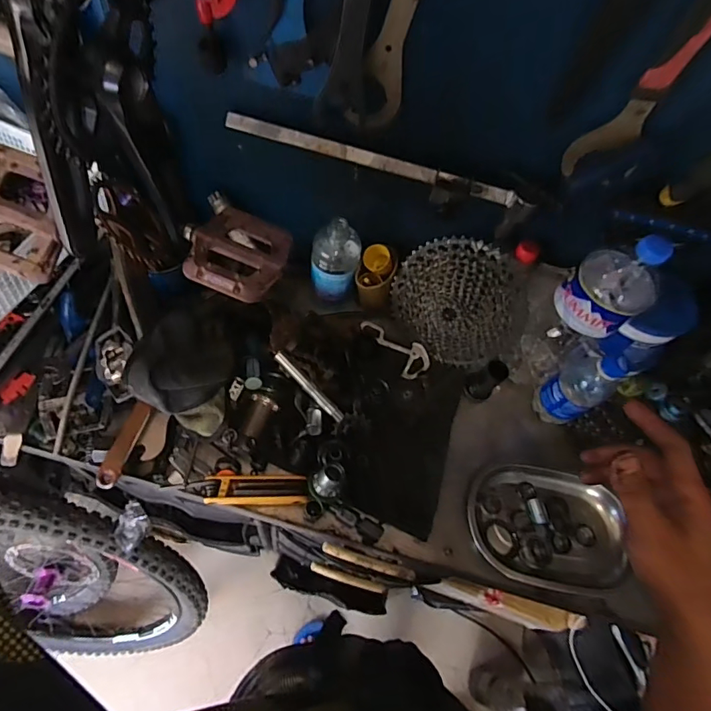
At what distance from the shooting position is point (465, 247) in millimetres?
669

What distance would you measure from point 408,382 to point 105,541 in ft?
1.950

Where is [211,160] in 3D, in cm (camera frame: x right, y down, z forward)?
(-20.7, -27.7, 64.1)

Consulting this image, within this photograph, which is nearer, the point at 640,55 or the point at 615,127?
the point at 640,55

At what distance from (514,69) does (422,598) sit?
1.274 meters

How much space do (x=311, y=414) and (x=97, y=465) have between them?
28.7 cm

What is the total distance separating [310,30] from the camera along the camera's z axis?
0.473 metres

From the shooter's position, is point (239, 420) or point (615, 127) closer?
point (615, 127)

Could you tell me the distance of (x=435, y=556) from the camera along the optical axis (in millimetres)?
620

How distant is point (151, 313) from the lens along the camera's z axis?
1.915 feet

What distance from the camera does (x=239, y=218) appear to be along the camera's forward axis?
0.504 metres

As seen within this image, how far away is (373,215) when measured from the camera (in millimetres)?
689

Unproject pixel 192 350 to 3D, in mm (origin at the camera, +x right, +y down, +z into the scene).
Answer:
(-214, -7, 589)

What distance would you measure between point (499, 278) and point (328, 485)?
363 millimetres

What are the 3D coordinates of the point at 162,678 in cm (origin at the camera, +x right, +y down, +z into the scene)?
(-49.6, 81.7, 116.9)

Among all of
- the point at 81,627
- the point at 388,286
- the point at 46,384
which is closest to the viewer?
the point at 46,384

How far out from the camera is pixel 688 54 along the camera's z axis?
0.441 m

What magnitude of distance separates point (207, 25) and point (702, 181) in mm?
535

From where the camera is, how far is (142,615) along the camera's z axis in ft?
3.944

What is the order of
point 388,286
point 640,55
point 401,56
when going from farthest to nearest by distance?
1. point 388,286
2. point 401,56
3. point 640,55

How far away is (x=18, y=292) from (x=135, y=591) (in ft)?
3.120

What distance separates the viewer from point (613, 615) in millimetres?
625

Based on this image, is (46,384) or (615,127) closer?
(615,127)
